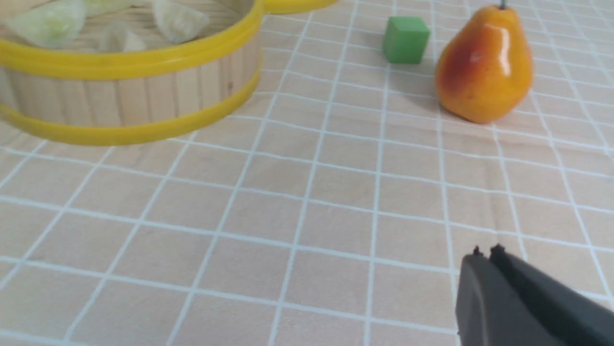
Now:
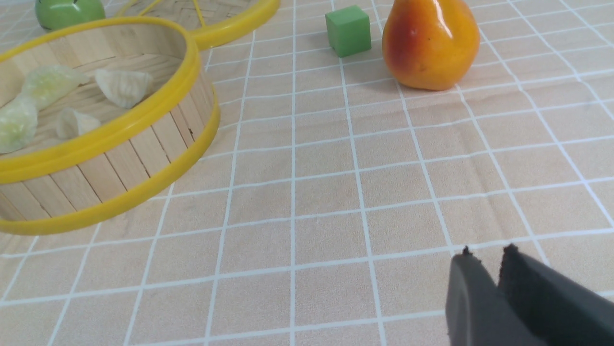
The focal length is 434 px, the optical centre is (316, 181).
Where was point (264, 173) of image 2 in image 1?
[288, 148]
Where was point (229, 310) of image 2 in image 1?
[223, 266]
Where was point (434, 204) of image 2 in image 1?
[446, 227]
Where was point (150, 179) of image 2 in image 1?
[177, 119]
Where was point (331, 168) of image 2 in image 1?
[354, 163]
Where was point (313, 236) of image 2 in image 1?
[322, 222]
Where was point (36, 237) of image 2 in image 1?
[45, 141]
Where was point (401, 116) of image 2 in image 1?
[434, 135]
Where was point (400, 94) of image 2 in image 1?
[438, 114]
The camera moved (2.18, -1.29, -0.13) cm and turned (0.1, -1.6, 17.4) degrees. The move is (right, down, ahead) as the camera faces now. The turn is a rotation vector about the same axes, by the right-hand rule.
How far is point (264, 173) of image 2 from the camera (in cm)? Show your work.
Match in image 1: (288, 148)
Lens distortion: small
Without the rotation = (288, 148) rotated by (-0.1, 1.6, -17.4) degrees = (292, 157)
Parallax in x = 292 − 264 = 28 px
Pixels from centre = 292 − 316 = -24 px
Depth = (focal length × move right − pixels from centre × move ahead) ÷ parallax = (434 × 2.18 − (-24) × (-0.13)) ÷ 28 = (946.12 − 3.12) ÷ 28 = 943 ÷ 28 = 33.7 cm
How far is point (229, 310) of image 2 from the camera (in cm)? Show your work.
Match in image 1: (223, 266)
Lens distortion: small
Without the rotation = (223, 266) rotated by (-0.1, 1.6, -17.4) degrees = (265, 288)
Parallax in x = 265 − 229 = 36 px
Pixels from centre = 265 − 316 = -51 px
Depth = (focal length × move right − pixels from centre × move ahead) ÷ parallax = (434 × 2.18 − (-51) × (-0.13)) ÷ 36 = (946.12 − 6.63) ÷ 36 = 939.49 ÷ 36 = 26.1 cm
